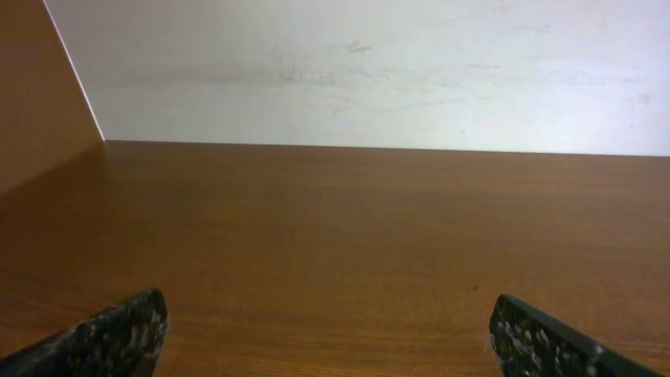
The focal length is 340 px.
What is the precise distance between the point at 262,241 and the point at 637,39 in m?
0.596

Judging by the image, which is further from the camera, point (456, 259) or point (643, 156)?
point (643, 156)

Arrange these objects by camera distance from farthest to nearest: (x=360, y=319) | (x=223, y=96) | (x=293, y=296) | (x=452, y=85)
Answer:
(x=223, y=96)
(x=452, y=85)
(x=293, y=296)
(x=360, y=319)

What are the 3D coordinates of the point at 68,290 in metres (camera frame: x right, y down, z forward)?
(-0.267, 0.101, 0.336)

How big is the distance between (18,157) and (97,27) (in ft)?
0.826

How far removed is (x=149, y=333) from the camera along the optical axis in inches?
3.35

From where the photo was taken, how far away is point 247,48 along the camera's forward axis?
1.853ft

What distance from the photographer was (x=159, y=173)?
558 millimetres

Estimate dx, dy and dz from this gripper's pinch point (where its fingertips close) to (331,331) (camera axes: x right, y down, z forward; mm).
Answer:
(-3, 88, 194)

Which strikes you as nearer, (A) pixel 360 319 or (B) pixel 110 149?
(A) pixel 360 319

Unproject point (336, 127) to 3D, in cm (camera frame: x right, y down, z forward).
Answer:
(0.2, -11.2, 61.5)

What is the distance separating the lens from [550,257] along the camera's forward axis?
1.185 feet

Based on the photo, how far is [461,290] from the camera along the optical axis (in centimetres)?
32.5

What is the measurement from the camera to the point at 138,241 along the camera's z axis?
40.2 cm

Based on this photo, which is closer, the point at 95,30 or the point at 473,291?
the point at 473,291

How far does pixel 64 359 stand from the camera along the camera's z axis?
2.33 inches

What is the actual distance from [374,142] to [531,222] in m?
0.295

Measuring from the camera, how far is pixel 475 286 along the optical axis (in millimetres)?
329

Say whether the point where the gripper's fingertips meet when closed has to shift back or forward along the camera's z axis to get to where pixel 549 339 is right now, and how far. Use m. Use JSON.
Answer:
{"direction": "back", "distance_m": 0.022}

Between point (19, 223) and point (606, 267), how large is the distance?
2.297 feet

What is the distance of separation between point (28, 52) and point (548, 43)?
0.822 meters

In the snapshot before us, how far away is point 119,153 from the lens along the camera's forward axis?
0.631 m

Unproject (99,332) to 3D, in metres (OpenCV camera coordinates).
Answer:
(-0.047, 0.029, 0.068)

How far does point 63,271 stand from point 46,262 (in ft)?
0.104

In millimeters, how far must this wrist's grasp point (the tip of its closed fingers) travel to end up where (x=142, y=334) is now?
48

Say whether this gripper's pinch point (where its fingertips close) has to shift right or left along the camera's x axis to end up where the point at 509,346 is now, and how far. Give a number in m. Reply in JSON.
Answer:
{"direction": "right", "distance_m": 0.046}

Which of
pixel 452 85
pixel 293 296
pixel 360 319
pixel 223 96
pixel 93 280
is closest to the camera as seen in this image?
pixel 360 319
